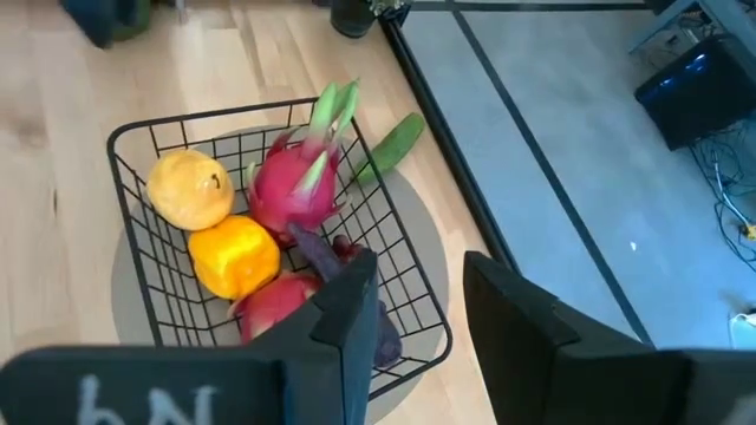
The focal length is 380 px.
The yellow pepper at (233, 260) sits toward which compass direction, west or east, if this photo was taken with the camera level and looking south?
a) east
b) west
a

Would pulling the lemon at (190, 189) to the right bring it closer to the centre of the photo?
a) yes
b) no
a

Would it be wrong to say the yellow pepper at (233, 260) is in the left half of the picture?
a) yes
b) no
b

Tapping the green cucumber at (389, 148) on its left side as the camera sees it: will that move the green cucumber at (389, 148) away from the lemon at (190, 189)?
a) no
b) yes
b

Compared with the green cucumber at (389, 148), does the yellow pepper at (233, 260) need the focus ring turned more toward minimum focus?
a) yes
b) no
a

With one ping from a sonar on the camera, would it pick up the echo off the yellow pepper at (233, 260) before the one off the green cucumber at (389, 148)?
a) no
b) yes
b

